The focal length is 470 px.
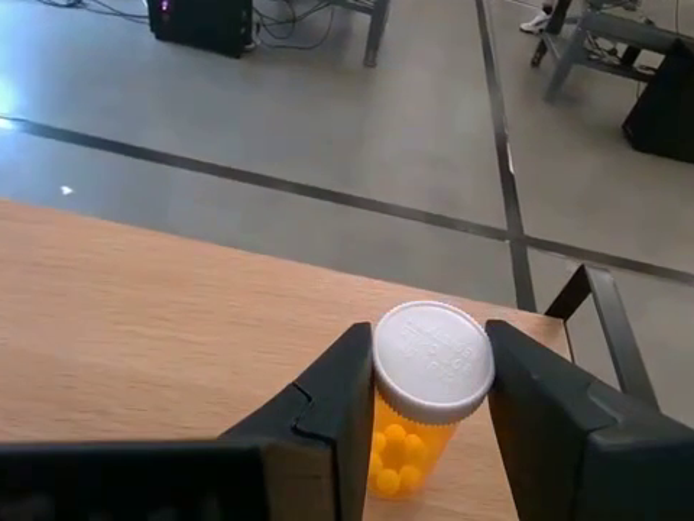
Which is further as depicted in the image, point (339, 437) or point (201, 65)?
point (201, 65)

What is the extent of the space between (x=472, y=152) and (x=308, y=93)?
883 mm

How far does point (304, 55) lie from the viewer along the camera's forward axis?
8.898ft

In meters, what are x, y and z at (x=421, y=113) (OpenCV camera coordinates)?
(0.401, -0.783, 2.477)

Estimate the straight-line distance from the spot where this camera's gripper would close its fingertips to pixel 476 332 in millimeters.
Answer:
12

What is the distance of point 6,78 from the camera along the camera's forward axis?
2044 millimetres

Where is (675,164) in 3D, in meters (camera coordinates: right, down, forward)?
(1.953, -0.572, 2.606)

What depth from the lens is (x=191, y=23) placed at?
2483 mm

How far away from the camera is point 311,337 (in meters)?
0.178

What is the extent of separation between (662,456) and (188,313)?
16.1cm

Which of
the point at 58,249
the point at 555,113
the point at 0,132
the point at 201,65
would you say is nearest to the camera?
the point at 58,249

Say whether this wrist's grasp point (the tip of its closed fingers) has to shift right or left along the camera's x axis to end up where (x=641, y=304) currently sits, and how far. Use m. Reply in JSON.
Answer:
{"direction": "right", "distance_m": 1.101}

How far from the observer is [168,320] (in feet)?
0.571

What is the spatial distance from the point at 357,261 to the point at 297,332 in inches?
57.13

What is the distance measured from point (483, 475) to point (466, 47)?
143.18 inches

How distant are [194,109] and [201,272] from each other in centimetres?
214.8

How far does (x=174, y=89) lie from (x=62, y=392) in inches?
92.01

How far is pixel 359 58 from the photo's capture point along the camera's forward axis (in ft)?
9.250

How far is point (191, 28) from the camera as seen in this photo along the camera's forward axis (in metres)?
2.500

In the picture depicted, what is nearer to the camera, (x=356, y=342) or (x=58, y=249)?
(x=356, y=342)

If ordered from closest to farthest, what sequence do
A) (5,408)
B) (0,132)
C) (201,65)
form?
(5,408) < (0,132) < (201,65)

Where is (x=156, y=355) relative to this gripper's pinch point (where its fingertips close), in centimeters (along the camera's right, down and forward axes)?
(-8.4, 1.3, 5.6)

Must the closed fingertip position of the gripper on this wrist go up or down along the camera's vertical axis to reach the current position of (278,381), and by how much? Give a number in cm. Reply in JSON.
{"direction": "down", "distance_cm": 2.3}

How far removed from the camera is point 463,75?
294.9cm

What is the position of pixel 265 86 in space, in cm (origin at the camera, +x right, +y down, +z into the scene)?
(-40.5, -87.4, 239.1)

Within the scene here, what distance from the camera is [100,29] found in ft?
8.181
